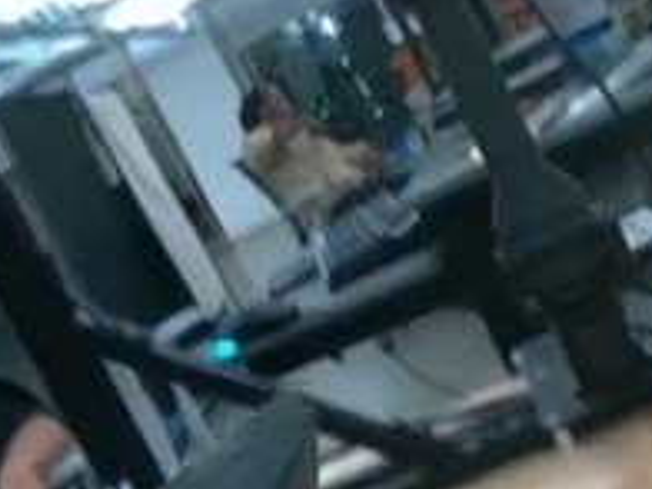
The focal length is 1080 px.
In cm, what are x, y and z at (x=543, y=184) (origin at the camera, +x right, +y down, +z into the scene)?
(15.4, -4.2, 75.3)

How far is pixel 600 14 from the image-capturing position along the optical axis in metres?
1.704

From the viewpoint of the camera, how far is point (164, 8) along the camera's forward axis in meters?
4.319

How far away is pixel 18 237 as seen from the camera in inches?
32.23

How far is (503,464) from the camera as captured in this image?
81.1 centimetres

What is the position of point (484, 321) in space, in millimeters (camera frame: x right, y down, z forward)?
(191, 92, 1296)

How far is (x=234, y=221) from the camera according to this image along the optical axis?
4437 millimetres

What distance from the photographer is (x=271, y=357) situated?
4.359 ft

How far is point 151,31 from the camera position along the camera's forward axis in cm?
433.3

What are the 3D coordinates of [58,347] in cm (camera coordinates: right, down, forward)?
(-20.2, 7.8, 83.1)

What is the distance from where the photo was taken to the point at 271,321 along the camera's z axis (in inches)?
54.08

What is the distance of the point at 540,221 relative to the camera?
0.749 m
